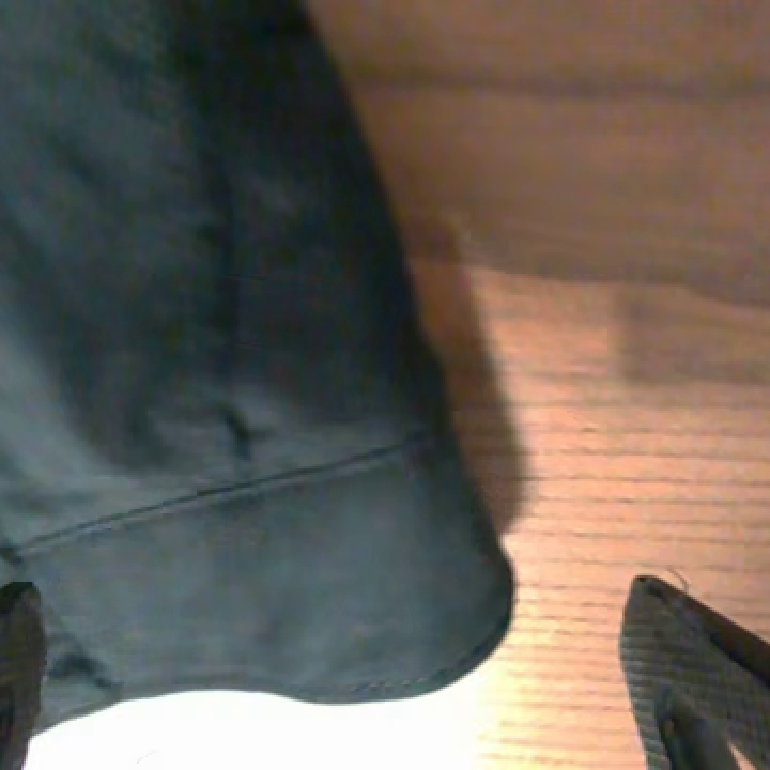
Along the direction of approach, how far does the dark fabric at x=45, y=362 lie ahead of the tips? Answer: 4.5 cm
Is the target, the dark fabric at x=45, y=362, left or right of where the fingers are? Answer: Left
